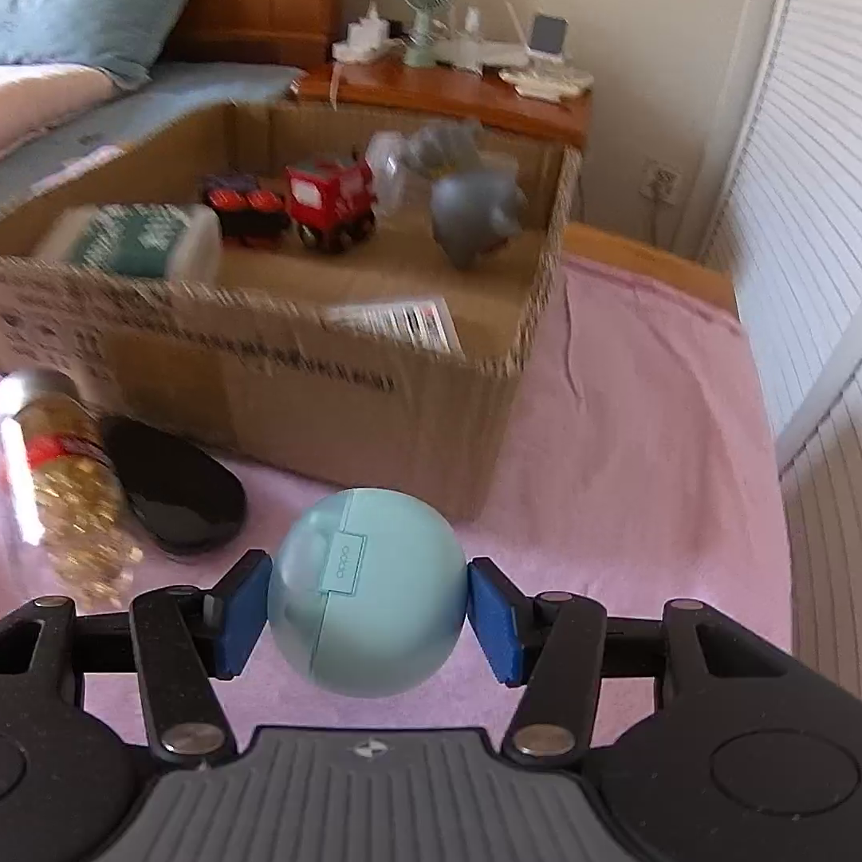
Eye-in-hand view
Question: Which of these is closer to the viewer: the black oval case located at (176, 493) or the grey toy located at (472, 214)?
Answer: The black oval case is nearer the lens.

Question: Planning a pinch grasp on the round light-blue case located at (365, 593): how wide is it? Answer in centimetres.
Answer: Close to 4 centimetres.

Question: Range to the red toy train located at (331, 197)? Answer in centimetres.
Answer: The camera is 29 centimetres from the red toy train located at (331, 197).

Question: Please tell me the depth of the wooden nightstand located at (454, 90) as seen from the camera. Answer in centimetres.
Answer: It's 83 centimetres away.

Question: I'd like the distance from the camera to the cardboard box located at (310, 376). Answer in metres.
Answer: The depth is 0.19 metres.

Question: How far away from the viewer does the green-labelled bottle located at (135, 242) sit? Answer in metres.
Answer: Roughly 0.25 metres from the viewpoint.

